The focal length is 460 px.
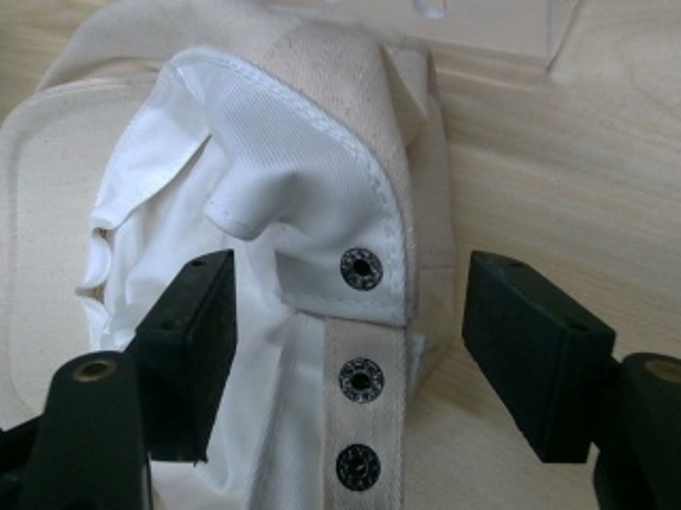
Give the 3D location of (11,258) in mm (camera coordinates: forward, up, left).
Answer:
(252, -2, 188)

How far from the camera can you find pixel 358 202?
0.300ft

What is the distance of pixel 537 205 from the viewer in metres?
0.16

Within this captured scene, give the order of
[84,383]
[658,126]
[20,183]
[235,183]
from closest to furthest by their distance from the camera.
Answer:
1. [84,383]
2. [235,183]
3. [658,126]
4. [20,183]

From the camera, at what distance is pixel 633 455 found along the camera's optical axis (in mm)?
63

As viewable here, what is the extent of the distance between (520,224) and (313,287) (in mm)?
87

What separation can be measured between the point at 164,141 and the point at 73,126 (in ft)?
0.17

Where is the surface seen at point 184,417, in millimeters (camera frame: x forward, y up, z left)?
(71, -26, 25)

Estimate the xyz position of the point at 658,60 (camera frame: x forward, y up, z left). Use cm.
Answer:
(14.6, 5.9, -9.6)

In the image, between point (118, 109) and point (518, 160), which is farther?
point (118, 109)

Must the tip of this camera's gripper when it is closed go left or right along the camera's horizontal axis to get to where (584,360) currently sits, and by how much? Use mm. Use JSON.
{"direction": "right", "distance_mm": 35}

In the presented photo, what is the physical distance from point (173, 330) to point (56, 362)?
221 mm

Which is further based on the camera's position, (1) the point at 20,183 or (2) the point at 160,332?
(1) the point at 20,183

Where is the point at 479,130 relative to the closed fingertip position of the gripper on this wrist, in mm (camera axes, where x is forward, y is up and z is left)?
(53, 50, -47)

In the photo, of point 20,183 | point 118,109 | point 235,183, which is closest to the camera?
point 235,183

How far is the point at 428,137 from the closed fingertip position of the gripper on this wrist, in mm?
59

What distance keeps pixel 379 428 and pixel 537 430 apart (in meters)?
0.03

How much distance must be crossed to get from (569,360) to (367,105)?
0.06m

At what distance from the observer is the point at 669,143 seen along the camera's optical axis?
0.468ft

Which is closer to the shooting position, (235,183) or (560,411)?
(560,411)

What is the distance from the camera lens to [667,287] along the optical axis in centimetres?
14.0

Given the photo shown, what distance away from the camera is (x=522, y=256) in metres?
0.16

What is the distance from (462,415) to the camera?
15.9 centimetres

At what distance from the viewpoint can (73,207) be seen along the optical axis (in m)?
0.23

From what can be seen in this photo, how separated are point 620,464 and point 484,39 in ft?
0.48

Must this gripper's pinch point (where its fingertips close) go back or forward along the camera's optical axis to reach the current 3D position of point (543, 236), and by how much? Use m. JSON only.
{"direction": "forward", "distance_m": 0.041}

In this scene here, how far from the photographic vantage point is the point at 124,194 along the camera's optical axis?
0.21m
